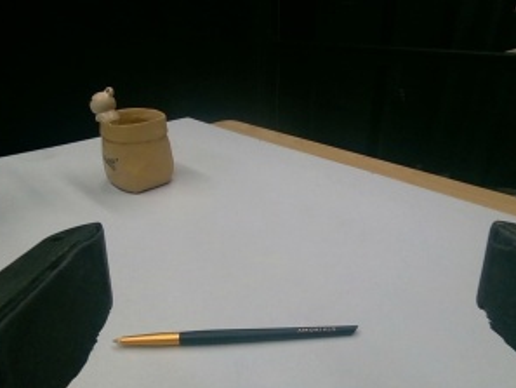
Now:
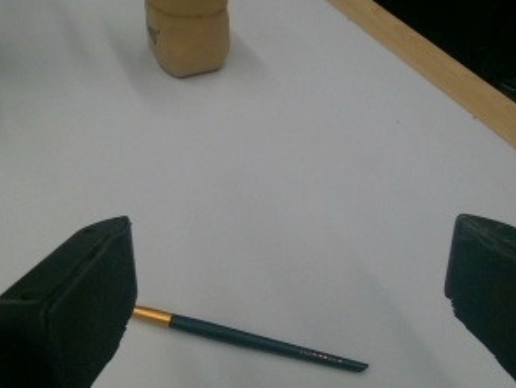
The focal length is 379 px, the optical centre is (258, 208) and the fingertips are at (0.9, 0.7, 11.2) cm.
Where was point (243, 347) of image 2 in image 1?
[246, 343]
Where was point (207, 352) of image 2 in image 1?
[217, 354]
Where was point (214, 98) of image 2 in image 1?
[171, 200]
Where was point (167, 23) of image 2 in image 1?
[123, 150]
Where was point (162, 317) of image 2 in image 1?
[171, 336]
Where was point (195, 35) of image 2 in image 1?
[146, 156]
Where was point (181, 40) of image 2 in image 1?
[136, 162]
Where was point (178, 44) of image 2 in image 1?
[133, 165]
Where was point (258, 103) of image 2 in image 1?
[208, 196]
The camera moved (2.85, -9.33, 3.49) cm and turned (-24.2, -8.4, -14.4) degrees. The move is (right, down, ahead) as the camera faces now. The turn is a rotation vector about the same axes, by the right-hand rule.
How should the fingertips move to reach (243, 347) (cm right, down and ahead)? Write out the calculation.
Same point in image 1: (246, 343)
Lens distortion: small
Without the rotation = (246, 343) rotated by (24.2, 8.4, 14.4) degrees = (289, 179)
Shift in y = 179 - 347 = -168 px
Pixels from centre = 179 - 208 = -29 px
Depth = (focal length * move down - pixels from centre * move ahead) / shift = (379 * (-9.33) - (-29) * 3.49) / (-168) = (-3536.07 - (-101.21)) / (-168) = -3434.86 / (-168) = 20.4 cm
Right of the camera = (x - centre x) * depth / focal length = (243 - 258) * 20.4 / 379 = -0.8 cm
Down from the camera = (y - centre y) * depth / focal length = (347 - 208) * 20.4 / 379 = 7.5 cm
Offset = (right, down, depth) - fingertips = (-0.8, 7.5, 20.4) - (0.9, 0.7, 11.2) = (-1.7, 6.8, 9.2) cm
Would closing now pinch that exact spot? no
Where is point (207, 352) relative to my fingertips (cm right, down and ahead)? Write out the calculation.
Same point in image 1: (217, 354)
Lens distortion: small
Without the rotation = (217, 354) rotated by (24.2, 8.4, 14.4) degrees = (261, 181)
Shift in y = 181 - 352 = -171 px
Pixels from centre = 181 - 208 = -27 px
Depth = (focal length * move down - pixels from centre * move ahead) / shift = (379 * (-9.33) - (-27) * 3.49) / (-171) = (-3536.07 - (-94.23)) / (-171) = -3441.84 / (-171) = 20.1 cm
Right of the camera = (x - centre x) * depth / focal length = (207 - 258) * 20.1 / 379 = -2.7 cm
Down from the camera = (y - centre y) * depth / focal length = (352 - 208) * 20.1 / 379 = 7.6 cm
Offset = (right, down, depth) - fingertips = (-2.7, 7.6, 20.1) - (0.9, 0.7, 11.2) = (-3.6, 6.9, 8.9) cm
Would closing now pinch that exact spot? no
